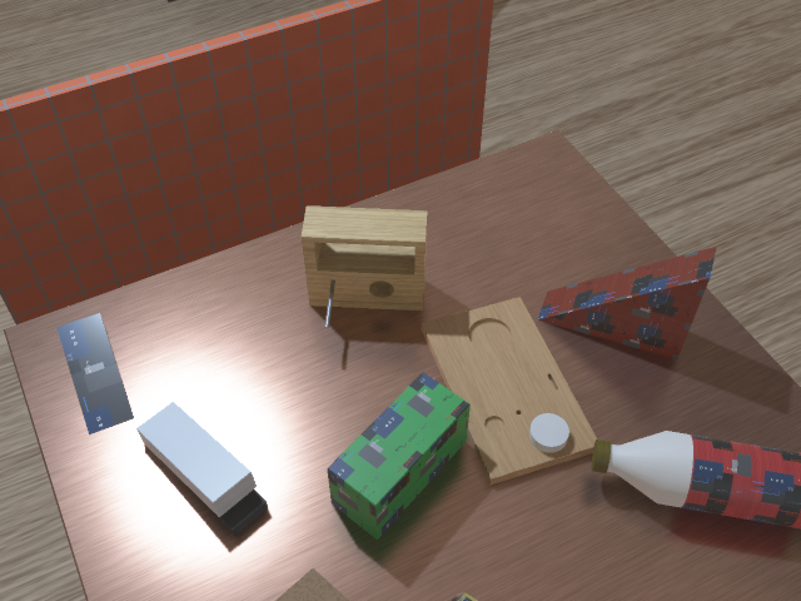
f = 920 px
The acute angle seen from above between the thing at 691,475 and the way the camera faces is 79°.
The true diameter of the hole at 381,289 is 1.1 inches.
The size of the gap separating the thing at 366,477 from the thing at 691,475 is 4.8 inches.
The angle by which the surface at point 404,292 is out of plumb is 0°.
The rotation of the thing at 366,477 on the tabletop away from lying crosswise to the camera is 50°.
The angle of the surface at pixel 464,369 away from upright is 90°.
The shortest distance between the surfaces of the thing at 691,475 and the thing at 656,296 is 4.7 inches.
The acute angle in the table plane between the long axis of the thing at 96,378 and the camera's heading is 24°.
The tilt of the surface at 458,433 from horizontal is 90°.
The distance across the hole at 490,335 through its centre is 1.8 inches.
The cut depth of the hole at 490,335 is 0.2 inches.
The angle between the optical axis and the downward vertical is 39°.
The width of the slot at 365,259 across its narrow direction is 1.7 inches.
